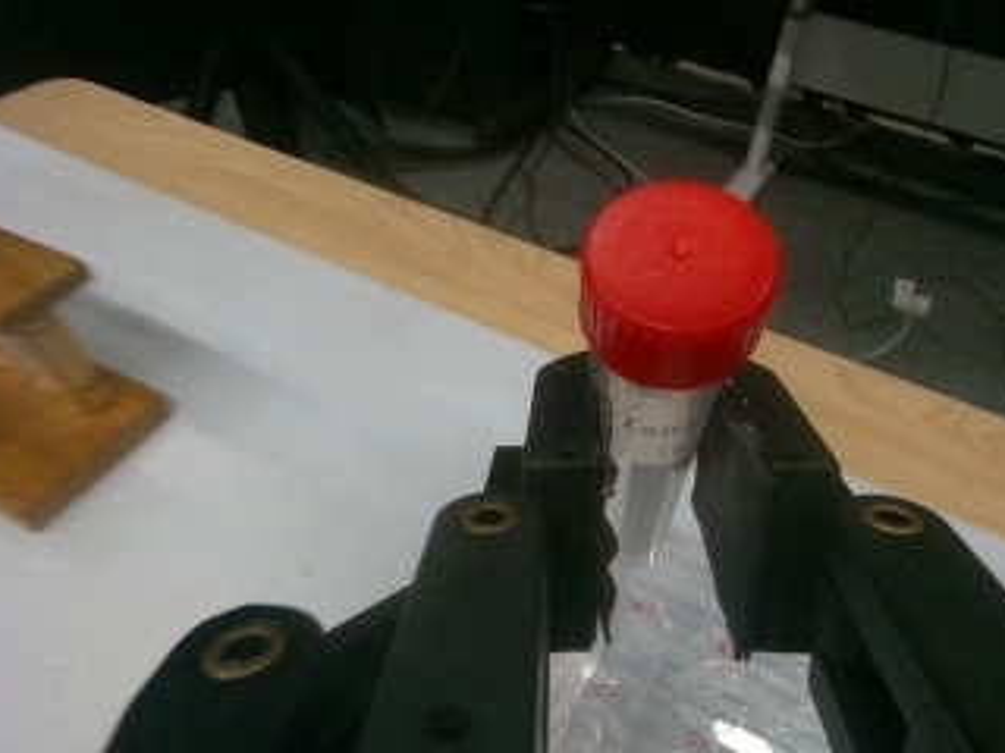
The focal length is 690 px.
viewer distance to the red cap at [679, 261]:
5.9 cm
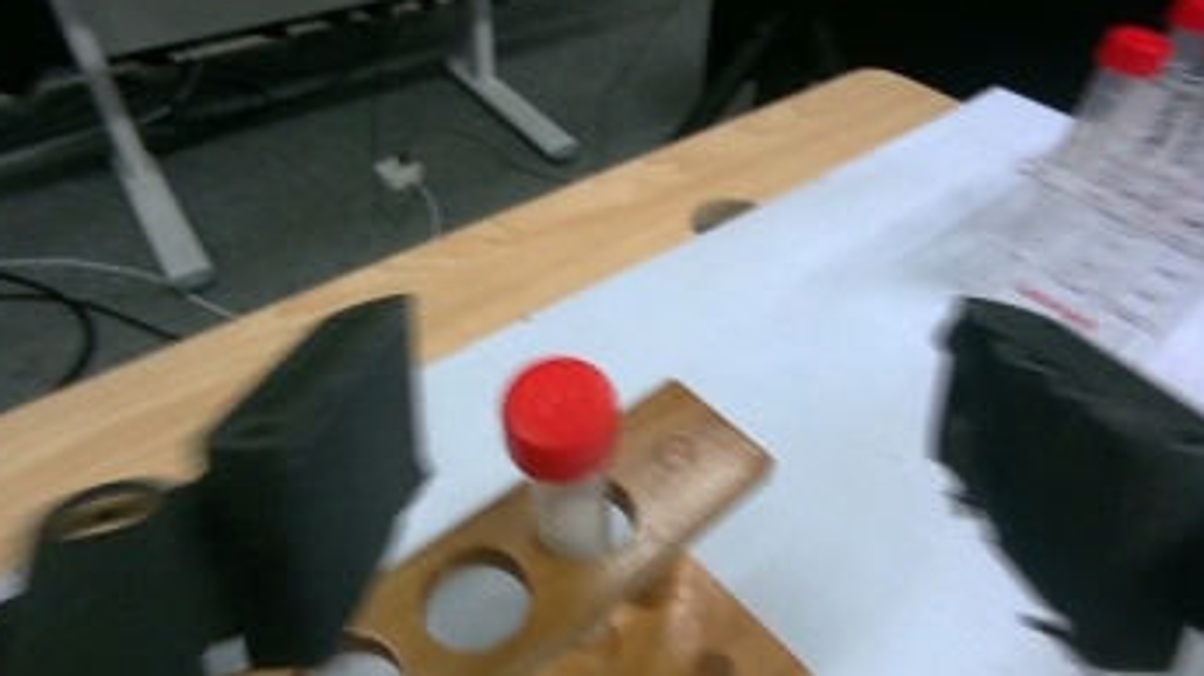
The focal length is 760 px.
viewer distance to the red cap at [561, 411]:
13.3 cm
